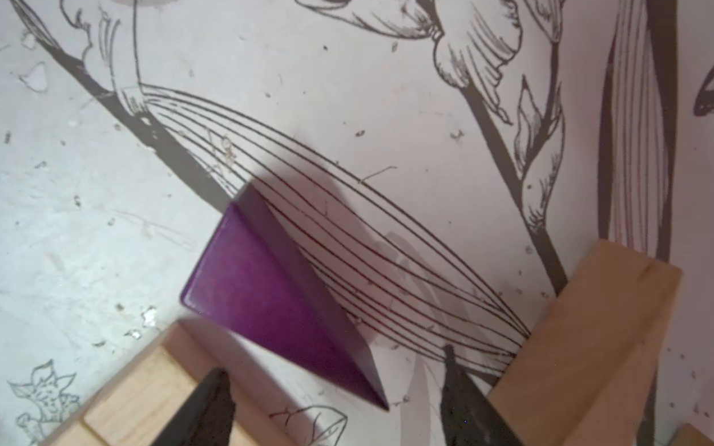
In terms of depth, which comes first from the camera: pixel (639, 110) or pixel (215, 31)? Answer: Pixel (215, 31).
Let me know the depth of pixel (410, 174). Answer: 121 millimeters.
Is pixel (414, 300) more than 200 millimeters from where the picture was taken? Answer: No.
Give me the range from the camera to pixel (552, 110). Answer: 124 millimeters.
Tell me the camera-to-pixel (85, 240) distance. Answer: 111 millimeters.
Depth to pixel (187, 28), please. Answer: 102 millimeters.
